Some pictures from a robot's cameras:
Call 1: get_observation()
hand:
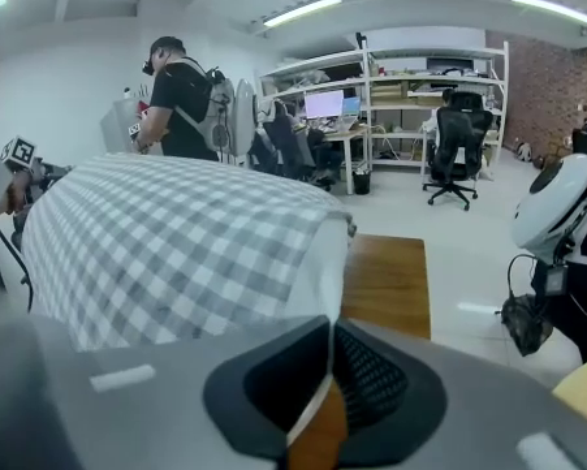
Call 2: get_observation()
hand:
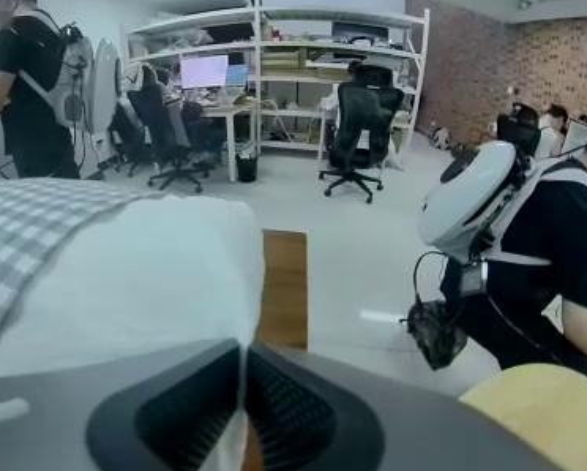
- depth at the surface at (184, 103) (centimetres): 161
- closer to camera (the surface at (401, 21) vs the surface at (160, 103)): surface at (160, 103)
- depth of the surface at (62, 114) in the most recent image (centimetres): 59
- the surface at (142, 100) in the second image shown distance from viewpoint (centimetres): 140
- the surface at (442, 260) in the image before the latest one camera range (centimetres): 106
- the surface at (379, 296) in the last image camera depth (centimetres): 125
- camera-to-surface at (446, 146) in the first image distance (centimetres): 129
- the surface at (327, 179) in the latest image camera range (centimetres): 233
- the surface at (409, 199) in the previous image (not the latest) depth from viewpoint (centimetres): 176
